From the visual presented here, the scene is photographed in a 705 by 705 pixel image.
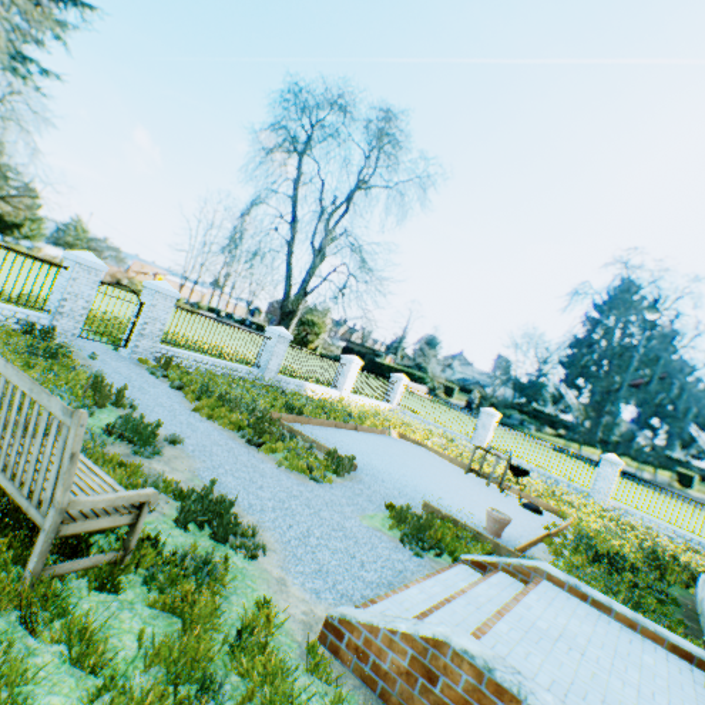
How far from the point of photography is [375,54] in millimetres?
63757

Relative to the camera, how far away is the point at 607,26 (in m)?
60.6

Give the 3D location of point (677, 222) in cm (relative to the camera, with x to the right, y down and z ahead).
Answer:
(4745, -1936, 6928)

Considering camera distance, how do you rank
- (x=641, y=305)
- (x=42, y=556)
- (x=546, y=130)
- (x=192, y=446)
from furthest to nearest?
(x=641, y=305)
(x=546, y=130)
(x=192, y=446)
(x=42, y=556)

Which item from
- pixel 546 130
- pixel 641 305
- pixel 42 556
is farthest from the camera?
pixel 641 305

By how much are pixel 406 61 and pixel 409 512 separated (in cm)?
7243

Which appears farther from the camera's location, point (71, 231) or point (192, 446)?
point (71, 231)

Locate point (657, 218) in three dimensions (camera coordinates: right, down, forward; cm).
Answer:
(4514, -2026, 7001)

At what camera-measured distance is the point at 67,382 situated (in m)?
8.15

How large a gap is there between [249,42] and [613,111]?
52.1m

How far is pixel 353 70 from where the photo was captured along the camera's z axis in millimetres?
64293

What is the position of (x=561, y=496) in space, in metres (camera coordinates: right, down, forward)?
(7.60, 5.21, 17.61)

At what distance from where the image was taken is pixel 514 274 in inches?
3079

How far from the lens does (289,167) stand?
228 feet

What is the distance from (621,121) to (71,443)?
82.3m

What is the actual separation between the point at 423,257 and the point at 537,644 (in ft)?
253

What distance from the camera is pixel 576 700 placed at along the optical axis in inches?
150

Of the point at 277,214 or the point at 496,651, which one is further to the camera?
the point at 277,214

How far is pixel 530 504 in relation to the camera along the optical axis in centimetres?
1339

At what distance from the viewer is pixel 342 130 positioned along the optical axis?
6877cm

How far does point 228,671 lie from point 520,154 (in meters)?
80.4

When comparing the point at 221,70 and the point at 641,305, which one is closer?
the point at 221,70

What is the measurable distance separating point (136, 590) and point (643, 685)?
4628mm
